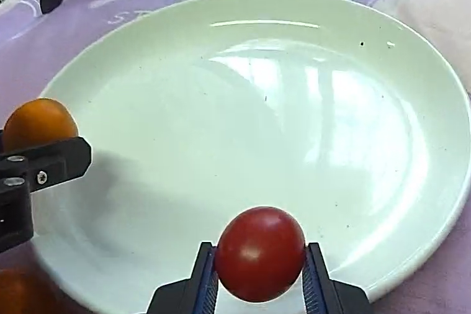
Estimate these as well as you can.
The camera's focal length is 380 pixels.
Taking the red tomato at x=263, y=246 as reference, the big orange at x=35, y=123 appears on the left side in the photo.
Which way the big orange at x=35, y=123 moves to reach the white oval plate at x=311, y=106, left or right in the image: right.
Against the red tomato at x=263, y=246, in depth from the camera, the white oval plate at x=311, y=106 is farther.
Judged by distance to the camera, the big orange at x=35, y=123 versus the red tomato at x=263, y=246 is farther.
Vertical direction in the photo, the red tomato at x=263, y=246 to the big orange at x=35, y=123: up.
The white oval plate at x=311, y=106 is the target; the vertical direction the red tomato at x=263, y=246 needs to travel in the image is up.
